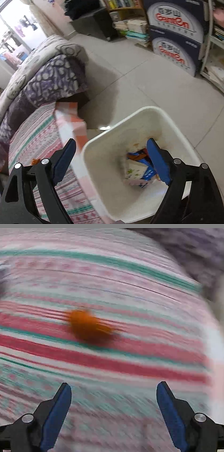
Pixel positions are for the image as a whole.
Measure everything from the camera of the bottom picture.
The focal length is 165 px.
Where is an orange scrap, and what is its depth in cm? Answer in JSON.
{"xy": [87, 327], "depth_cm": 16.3}
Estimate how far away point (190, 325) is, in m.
0.21
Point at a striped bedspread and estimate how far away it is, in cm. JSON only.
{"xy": [38, 371], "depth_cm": 15.7}
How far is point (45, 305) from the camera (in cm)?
18.8
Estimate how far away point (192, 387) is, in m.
0.17
